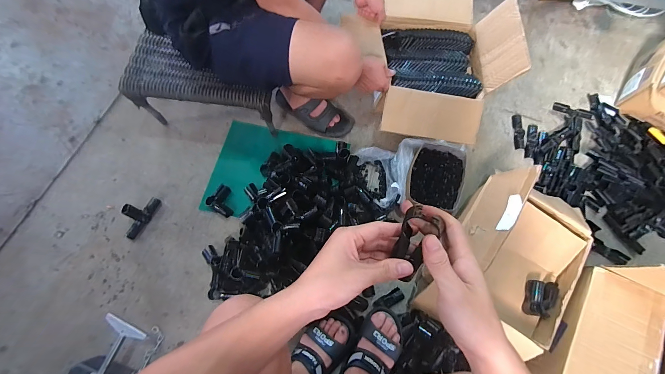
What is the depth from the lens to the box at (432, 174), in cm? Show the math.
Opposite edges: (444, 146), (427, 205)
True size parallel to the image plane ≈ 18.4 cm
Size in the image = √((444 - 427)² + (205 - 146)²) = 61 px
Focal length ≈ 290 px
Depth = focal length × true size / size in the image = 290 × 18.4 / 61 = 87.5 cm
